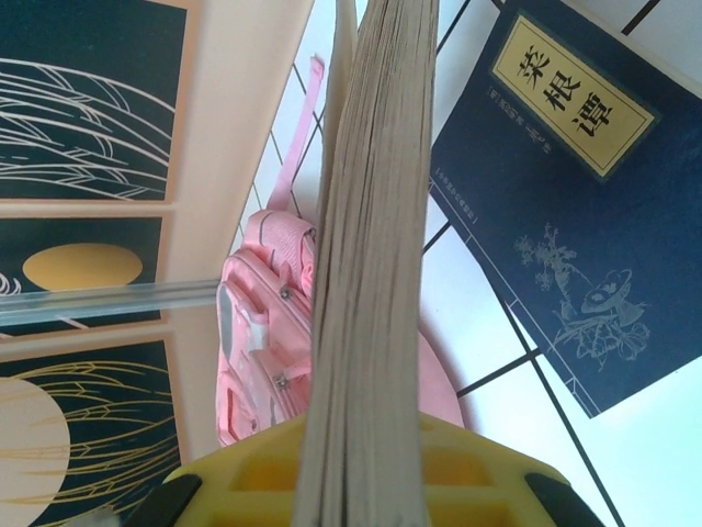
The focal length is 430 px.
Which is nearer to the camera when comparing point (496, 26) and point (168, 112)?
point (496, 26)

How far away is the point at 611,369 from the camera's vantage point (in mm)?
197

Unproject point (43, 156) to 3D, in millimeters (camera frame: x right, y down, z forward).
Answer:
(-384, -139, 536)

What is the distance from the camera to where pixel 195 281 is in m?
0.906

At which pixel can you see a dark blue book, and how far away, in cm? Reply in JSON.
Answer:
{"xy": [570, 209], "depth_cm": 20.7}

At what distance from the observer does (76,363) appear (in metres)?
0.765

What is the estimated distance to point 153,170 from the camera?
613mm

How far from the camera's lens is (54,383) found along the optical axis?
28.95 inches

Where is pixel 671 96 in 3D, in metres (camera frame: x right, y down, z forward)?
(0.124, -0.066, 0.165)

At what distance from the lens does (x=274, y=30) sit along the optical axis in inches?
19.07

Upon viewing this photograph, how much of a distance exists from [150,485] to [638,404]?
0.755m

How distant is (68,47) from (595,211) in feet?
1.664

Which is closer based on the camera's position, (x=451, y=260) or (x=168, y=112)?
(x=451, y=260)

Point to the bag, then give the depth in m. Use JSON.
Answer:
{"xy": [263, 329], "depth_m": 0.412}

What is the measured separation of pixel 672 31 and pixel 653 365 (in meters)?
0.137

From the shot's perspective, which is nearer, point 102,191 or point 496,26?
point 496,26

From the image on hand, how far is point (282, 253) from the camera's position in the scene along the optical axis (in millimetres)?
420

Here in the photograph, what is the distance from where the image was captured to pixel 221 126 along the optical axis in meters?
0.581

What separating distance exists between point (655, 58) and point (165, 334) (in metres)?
0.866
